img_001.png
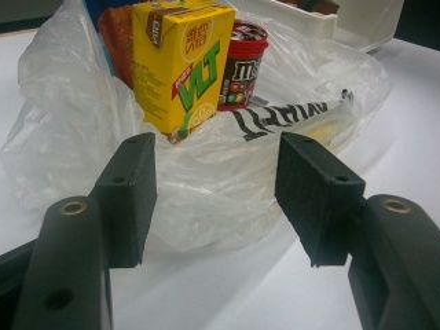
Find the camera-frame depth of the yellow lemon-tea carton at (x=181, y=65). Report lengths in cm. about 20.0cm
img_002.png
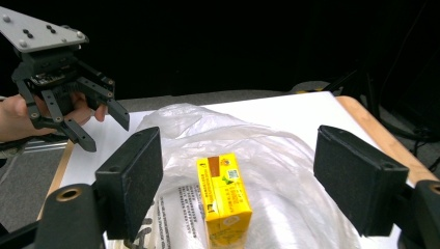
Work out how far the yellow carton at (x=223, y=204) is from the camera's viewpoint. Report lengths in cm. about 19.0cm
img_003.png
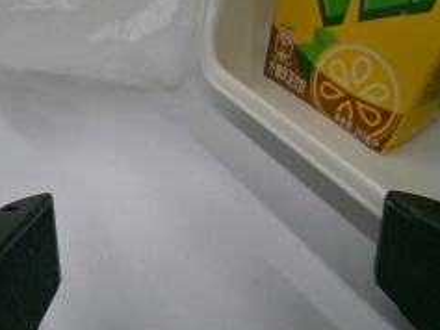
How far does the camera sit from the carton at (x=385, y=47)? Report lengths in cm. about 13.6cm
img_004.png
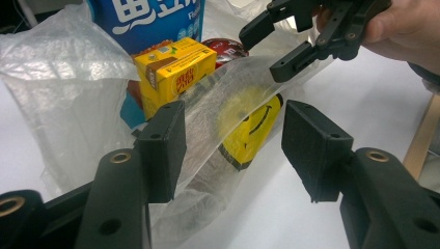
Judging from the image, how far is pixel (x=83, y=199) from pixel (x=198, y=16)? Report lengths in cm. about 24.0cm
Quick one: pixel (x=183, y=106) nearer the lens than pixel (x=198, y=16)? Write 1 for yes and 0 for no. 1
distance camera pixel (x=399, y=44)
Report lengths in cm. about 22.5cm
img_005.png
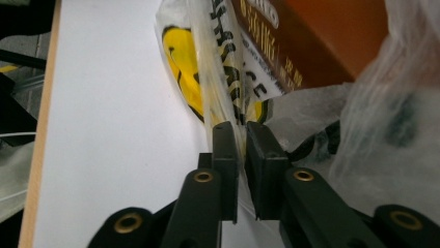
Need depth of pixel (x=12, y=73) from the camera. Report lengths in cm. about 122.7cm
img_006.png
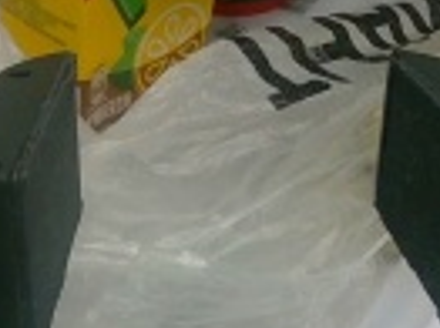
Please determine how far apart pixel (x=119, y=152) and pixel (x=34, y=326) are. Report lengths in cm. about 6.5cm
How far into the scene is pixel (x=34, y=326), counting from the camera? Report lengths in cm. about 8.3cm
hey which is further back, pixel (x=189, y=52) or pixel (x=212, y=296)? pixel (x=189, y=52)
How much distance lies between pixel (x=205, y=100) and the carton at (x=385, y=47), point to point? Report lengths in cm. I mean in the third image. about 7.2cm
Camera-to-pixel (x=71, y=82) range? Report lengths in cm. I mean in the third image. about 18.1cm
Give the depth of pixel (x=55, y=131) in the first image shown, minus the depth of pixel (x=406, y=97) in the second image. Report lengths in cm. -112.4cm
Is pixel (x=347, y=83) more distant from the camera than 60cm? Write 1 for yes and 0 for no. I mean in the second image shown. 1
